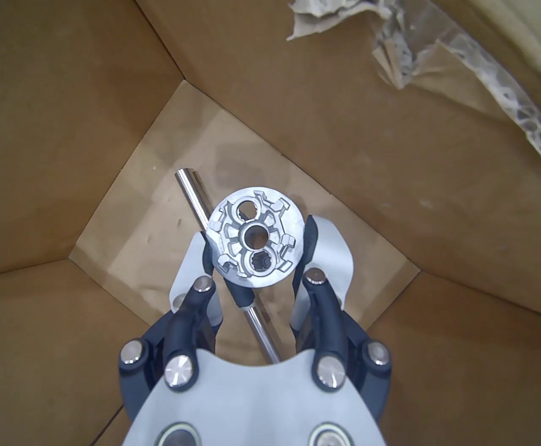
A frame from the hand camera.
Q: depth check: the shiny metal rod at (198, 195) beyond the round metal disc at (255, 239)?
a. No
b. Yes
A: b
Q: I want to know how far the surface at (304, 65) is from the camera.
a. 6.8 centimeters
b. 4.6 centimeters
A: a
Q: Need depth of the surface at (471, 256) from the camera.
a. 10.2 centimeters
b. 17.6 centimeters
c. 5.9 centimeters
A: a
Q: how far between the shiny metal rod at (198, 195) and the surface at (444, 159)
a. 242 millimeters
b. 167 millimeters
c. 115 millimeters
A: b
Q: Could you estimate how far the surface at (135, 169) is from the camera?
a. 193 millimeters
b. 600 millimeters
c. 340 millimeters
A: a
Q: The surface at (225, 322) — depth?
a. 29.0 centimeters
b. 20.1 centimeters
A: b
